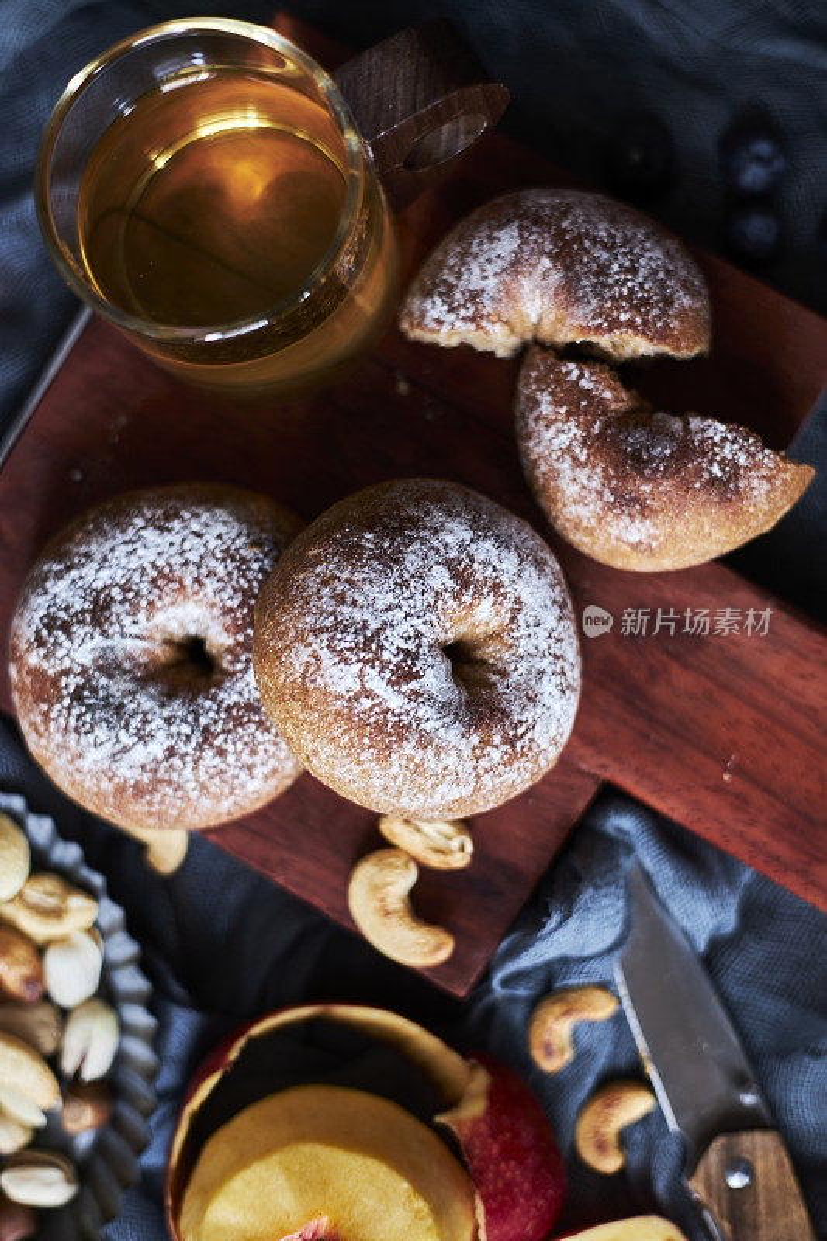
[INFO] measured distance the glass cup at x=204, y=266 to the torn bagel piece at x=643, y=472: 0.103 m
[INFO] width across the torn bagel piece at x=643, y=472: 0.034 m
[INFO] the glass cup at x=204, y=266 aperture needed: 0.079 m
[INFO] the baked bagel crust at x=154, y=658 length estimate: 0.073 m
